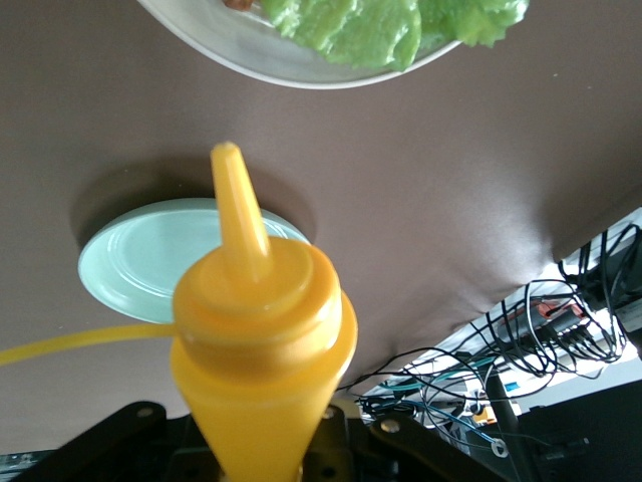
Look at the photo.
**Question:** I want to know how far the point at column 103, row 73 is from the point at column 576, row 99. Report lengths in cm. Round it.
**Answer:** 31 centimeters

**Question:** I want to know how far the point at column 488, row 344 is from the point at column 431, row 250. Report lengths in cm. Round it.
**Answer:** 43 centimeters

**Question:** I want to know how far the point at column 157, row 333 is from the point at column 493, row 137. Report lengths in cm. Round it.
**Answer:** 42 centimeters

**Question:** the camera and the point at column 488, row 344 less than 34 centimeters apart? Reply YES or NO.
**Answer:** NO

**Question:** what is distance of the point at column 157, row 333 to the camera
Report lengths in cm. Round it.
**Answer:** 47 centimeters

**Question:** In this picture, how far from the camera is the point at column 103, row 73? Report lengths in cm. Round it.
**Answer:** 21 centimeters

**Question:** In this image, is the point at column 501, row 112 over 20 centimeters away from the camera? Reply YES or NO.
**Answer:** YES

